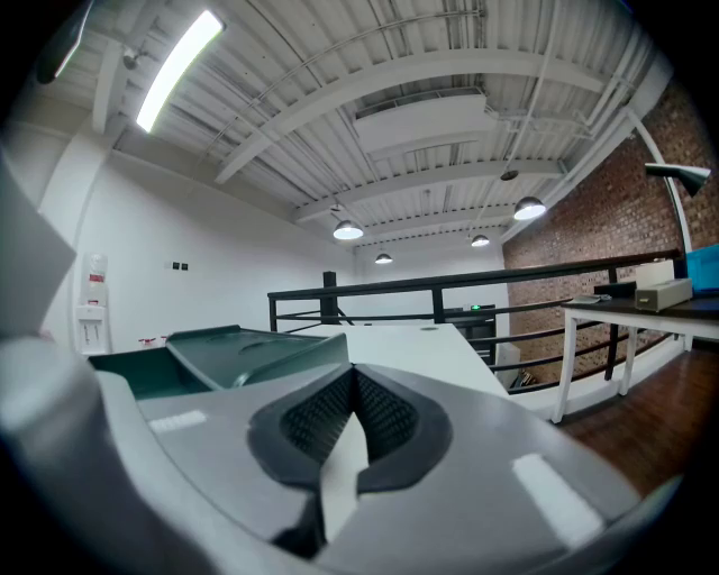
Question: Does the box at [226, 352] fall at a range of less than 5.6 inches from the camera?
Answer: Nope

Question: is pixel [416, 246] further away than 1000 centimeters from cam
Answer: Nope

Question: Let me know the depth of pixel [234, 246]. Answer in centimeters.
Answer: 197.7

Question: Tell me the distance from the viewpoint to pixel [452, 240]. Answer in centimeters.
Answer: 450.4

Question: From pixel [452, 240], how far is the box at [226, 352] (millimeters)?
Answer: 5351

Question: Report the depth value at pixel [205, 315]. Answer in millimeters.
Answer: 1491

